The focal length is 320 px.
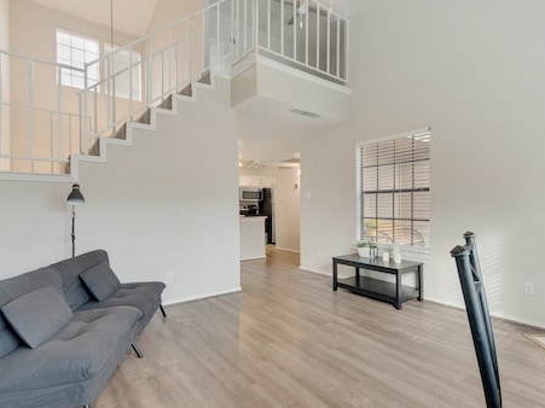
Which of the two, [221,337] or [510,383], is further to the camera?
[221,337]

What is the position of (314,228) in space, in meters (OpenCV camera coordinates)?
(0.74, 0.42, 5.38)

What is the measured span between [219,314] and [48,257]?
1.73 meters

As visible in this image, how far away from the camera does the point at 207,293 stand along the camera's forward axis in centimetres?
404

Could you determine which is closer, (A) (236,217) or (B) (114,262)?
(B) (114,262)

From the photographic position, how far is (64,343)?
1817 millimetres

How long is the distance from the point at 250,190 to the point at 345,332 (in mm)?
6266

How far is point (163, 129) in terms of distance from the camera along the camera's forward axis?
12.4 feet

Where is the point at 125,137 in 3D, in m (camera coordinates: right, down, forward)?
(-1.66, -0.76, 3.69)

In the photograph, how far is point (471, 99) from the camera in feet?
10.6

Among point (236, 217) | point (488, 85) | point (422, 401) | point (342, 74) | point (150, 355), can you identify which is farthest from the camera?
point (342, 74)

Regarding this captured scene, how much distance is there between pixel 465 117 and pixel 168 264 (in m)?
3.74

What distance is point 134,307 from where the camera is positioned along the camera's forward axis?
2.53m

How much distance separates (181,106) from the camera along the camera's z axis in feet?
12.7

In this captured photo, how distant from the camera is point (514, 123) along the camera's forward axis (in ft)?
9.57

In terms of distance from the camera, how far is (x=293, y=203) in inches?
321

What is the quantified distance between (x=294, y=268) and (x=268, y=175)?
4.06 m

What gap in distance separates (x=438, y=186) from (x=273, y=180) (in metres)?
5.98

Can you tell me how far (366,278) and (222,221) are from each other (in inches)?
86.0

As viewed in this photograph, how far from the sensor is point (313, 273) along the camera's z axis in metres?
5.30

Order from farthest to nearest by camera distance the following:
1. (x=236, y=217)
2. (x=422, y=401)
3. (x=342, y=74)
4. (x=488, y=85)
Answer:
(x=342, y=74) > (x=236, y=217) > (x=488, y=85) > (x=422, y=401)

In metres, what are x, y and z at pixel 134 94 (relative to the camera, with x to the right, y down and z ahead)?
(-3.06, -2.46, 7.29)

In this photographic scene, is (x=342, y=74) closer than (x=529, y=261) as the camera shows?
No
